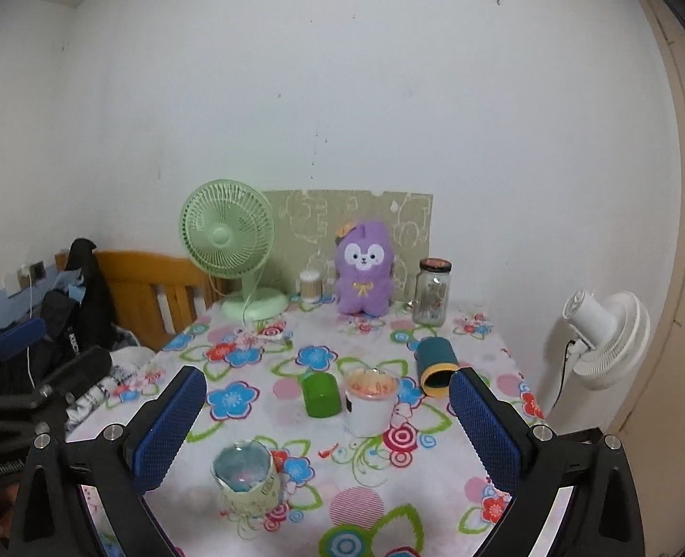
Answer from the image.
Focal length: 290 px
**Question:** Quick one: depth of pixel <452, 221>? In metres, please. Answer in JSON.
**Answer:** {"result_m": 0.692}

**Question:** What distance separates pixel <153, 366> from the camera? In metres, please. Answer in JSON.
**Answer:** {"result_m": 0.455}

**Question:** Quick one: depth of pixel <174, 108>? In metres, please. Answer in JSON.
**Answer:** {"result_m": 0.660}

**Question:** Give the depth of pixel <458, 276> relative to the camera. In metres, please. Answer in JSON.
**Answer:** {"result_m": 0.733}

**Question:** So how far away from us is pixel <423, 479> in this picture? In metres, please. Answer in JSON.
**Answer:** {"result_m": 0.273}

